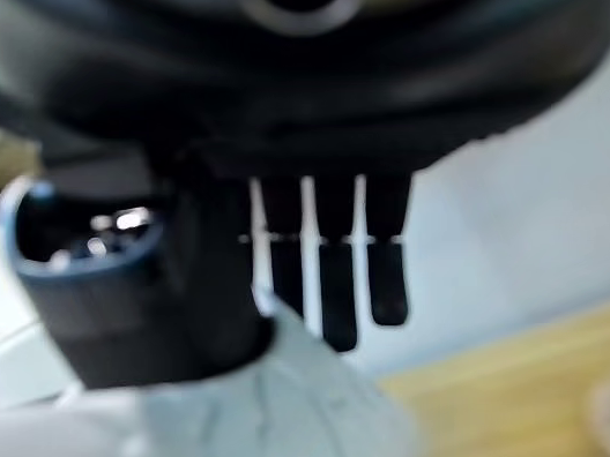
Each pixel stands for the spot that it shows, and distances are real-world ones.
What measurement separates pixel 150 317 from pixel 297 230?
66 millimetres

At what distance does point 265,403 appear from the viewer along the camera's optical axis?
68 mm

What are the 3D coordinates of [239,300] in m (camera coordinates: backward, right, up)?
(-0.072, -0.013, -0.015)

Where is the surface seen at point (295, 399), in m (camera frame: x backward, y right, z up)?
(-0.072, -0.002, -0.036)

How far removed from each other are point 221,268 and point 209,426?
0.091ft

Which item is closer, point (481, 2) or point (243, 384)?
point (481, 2)

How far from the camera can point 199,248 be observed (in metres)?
0.064

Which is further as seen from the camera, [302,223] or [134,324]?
[302,223]

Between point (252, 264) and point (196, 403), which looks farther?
point (252, 264)

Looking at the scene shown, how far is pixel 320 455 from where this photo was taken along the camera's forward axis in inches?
2.77

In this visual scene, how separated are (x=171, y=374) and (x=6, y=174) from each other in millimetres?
310

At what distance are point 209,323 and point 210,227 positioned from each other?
0.059 ft

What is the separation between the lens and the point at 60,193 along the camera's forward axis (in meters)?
0.060

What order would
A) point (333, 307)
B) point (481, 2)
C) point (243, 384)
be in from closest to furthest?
point (481, 2) < point (243, 384) < point (333, 307)

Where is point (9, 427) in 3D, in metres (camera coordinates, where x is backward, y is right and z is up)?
(-0.048, -0.040, -0.027)

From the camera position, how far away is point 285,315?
0.269 feet

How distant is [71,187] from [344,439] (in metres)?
0.072

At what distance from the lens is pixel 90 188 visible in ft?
0.192

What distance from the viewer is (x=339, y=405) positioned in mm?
78

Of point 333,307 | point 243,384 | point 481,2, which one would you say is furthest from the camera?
point 333,307

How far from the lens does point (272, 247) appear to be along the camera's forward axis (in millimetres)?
120

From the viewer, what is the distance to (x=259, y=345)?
76 millimetres
